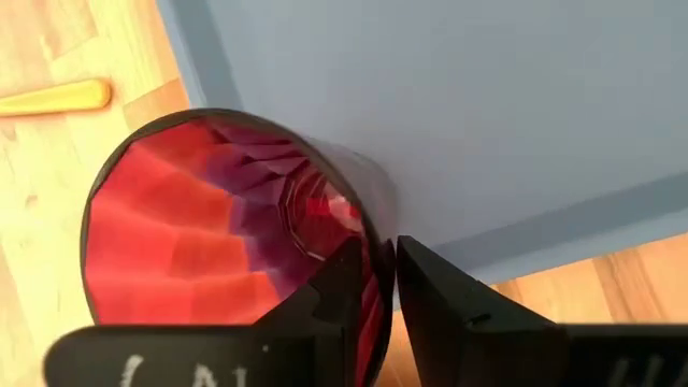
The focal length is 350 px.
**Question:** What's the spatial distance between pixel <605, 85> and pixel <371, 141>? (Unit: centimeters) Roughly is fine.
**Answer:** 11

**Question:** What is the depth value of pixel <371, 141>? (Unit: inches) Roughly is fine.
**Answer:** 7

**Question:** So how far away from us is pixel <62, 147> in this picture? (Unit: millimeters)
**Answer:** 233

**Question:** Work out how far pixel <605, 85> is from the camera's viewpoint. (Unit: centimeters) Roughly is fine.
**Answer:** 16

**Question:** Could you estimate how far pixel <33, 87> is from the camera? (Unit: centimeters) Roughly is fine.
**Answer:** 23

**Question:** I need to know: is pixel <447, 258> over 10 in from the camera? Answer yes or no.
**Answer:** no

